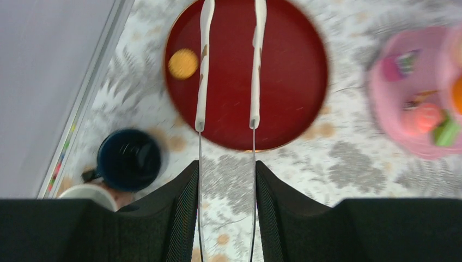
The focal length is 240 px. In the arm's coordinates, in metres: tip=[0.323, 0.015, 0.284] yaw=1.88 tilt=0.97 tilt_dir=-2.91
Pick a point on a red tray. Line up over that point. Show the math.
Red tray: at (294, 61)
Going straight down, the gripper lands at: (212, 158)
Error right in the image ≈ 0.151 m
Error up in the image ≈ 0.183 m
Image right, in the arm's axes = (cos(yaw), sin(yaw)) = (cos(1.88), sin(1.88)) = (-0.304, 0.953)
Image up, in the arm's axes = (-sin(yaw), cos(yaw)) = (-0.953, -0.304)
Move = error right * image right + error up * image up = 0.151 * (-0.304, 0.953) + 0.183 * (-0.953, -0.304) = (-0.220, 0.088) m
Target = tip + move = (0.323, 0.015) + (-0.220, 0.088) = (0.103, 0.103) m
Length of the move = sqrt((-0.220)^2 + 0.088^2) = 0.237 m
Lined up already (within 0.02 m)? 0.237 >= 0.02, so no
